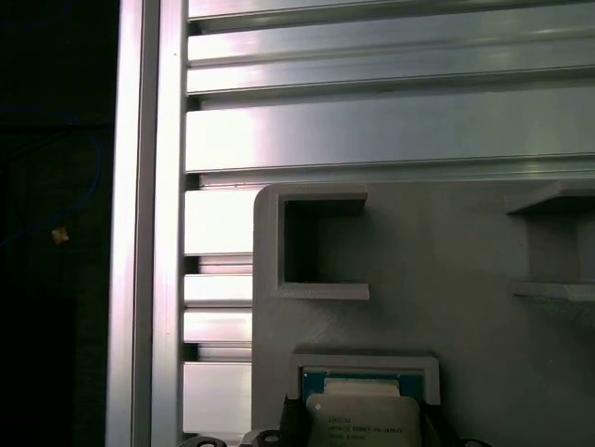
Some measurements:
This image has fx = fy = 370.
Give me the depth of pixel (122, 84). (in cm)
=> 17.6 centimeters
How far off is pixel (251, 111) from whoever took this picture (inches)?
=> 6.7 inches
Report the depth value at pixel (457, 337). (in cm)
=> 15.5 centimeters
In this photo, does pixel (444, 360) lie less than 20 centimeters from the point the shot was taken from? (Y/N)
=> Y
